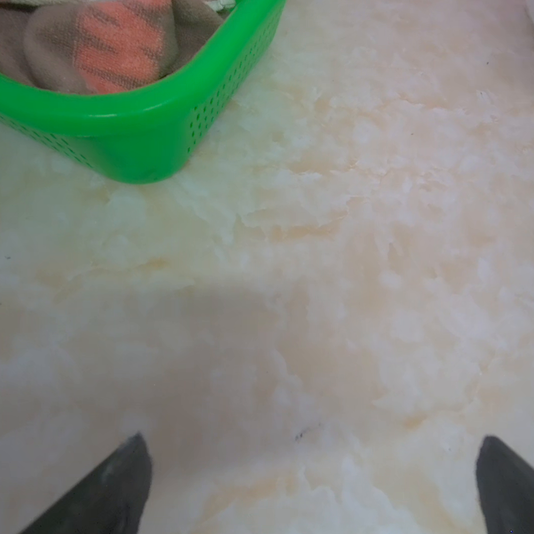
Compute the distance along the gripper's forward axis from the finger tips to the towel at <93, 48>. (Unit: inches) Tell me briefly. Around 5.4 in to go.
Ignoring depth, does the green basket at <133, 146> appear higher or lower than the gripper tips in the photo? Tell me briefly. In the photo, the green basket at <133, 146> appears higher than the gripper tips.
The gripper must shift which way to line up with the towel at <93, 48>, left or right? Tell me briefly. Pretty sure it's left.
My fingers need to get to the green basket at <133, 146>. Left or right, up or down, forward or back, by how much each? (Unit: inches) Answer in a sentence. Go 3.5 in to the left, 2.4 in up and 4.8 in forward.
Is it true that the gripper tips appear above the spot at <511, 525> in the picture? Yes.
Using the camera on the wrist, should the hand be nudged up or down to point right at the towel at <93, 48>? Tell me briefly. Move up in the image.
